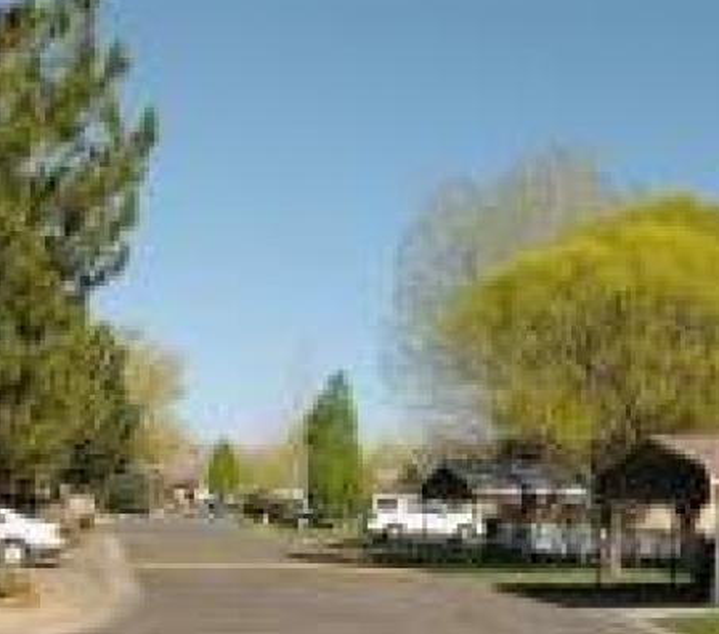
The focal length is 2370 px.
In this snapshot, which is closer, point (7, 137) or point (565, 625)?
point (7, 137)

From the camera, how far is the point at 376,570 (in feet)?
181

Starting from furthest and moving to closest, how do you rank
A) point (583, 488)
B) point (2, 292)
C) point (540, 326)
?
1. point (583, 488)
2. point (540, 326)
3. point (2, 292)

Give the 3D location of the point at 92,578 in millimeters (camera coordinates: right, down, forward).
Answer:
(-5063, 4957, 44922)

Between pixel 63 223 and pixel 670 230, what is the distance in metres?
26.9

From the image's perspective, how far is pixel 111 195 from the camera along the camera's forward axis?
33752 mm

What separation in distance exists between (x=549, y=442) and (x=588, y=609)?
659 inches

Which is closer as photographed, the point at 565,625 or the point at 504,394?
the point at 565,625

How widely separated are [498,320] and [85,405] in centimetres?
2501

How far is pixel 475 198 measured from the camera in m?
75.9

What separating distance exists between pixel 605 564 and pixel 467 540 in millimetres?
20833

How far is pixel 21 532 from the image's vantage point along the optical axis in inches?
1968

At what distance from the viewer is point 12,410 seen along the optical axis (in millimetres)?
29852

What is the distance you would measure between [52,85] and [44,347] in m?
3.62

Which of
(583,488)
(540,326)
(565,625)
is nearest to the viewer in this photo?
(565,625)

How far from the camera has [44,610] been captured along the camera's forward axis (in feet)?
112

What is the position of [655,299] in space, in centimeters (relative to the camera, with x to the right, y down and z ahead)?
(681, -41, 5446)

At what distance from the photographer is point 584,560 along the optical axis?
60.5m

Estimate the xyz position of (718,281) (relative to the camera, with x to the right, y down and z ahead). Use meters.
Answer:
(8.41, -0.83, 55.52)

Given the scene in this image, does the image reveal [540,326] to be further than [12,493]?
Yes

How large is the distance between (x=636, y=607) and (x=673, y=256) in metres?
16.8

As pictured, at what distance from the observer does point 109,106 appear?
32500mm

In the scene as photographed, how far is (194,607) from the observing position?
125 ft
